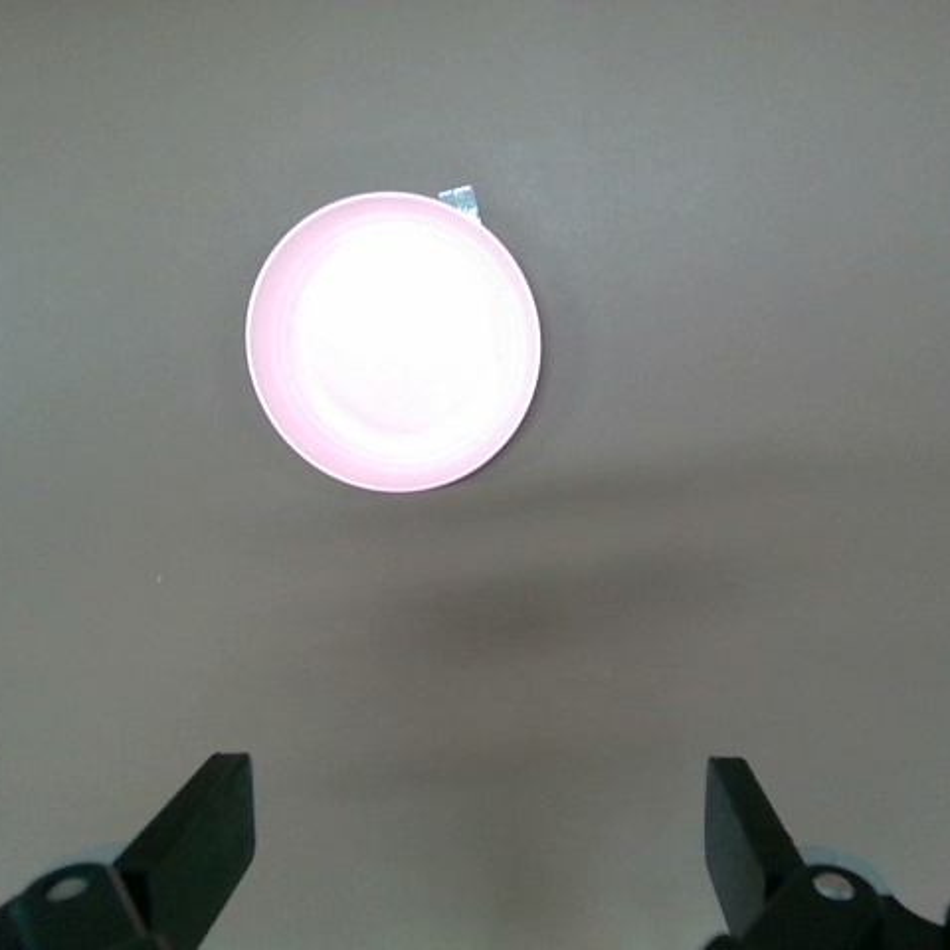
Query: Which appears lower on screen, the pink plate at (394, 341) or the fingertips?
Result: the fingertips
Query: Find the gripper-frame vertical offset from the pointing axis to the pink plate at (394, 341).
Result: up by 12.7 cm
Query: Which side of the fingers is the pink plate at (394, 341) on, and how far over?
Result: left by 8.2 cm
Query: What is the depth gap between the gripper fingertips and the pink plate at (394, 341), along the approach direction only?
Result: about 36.8 cm
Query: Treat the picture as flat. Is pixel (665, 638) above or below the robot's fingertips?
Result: above
